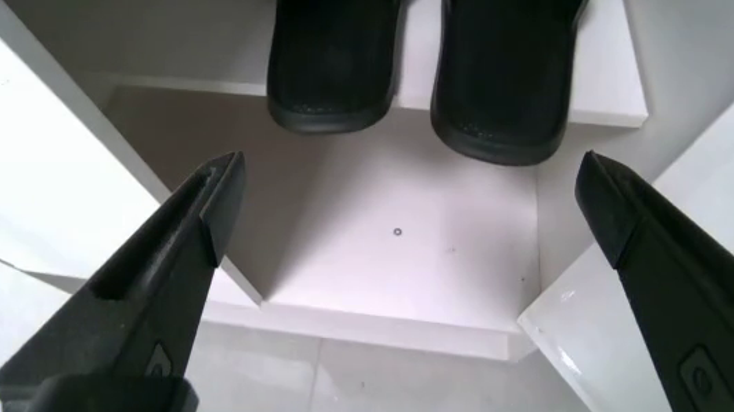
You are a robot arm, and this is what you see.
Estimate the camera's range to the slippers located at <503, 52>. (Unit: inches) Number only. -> 10
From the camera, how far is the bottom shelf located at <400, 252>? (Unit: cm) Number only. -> 44
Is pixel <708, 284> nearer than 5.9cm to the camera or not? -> no
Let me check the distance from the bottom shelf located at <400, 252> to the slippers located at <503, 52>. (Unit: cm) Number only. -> 24
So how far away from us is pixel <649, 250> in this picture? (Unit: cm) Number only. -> 10
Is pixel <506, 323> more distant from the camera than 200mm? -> yes
